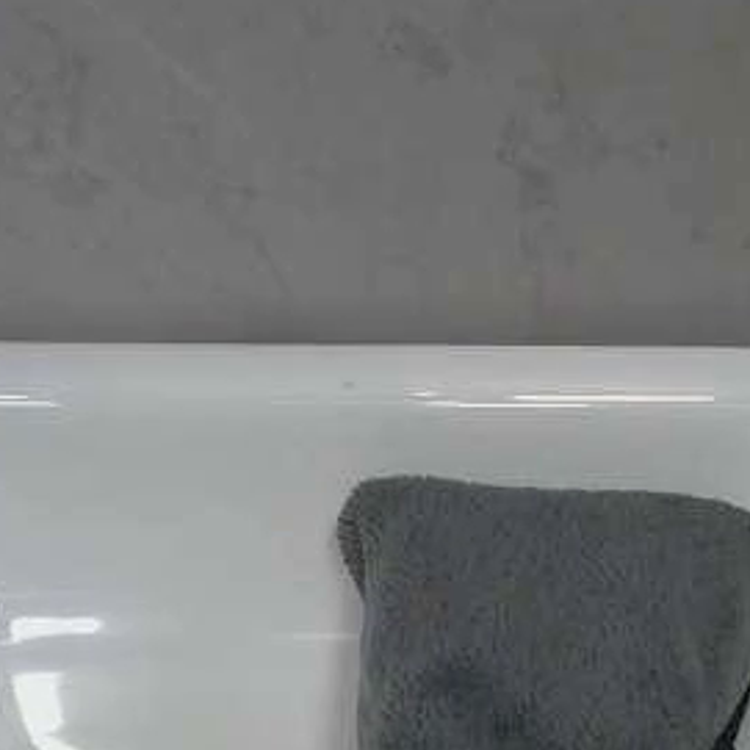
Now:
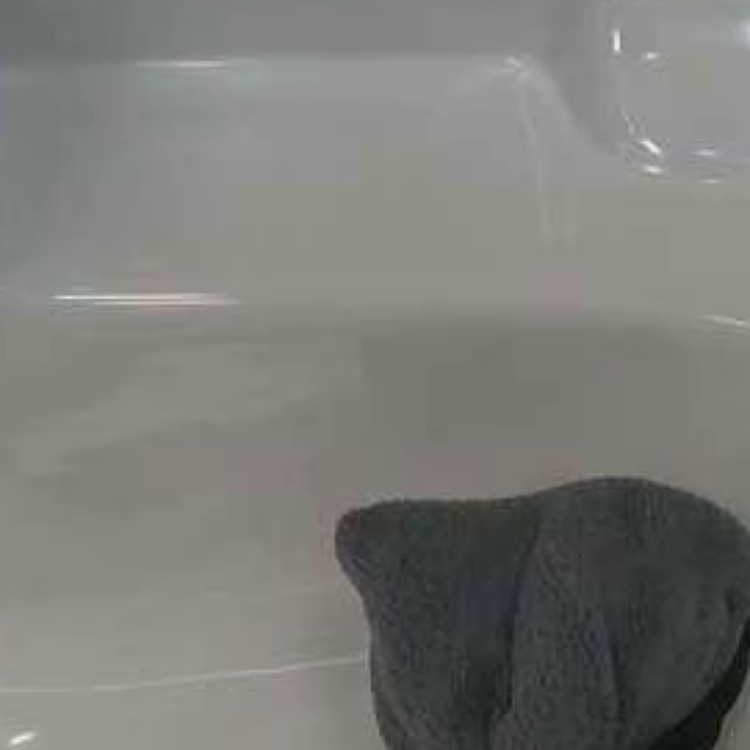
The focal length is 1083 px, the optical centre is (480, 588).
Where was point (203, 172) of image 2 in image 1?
out of view
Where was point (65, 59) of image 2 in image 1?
out of view
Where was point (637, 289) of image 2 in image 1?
out of view
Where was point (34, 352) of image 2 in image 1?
out of view
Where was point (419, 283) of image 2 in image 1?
out of view
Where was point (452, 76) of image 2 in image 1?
out of view
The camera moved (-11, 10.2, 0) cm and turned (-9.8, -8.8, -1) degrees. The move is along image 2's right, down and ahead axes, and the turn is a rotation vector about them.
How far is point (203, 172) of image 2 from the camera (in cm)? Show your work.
Same point in image 1: out of view, so can't triangulate
Depth: about 27.1 cm
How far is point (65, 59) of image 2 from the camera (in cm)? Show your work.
Same point in image 1: out of view, so can't triangulate
Depth: about 29.0 cm
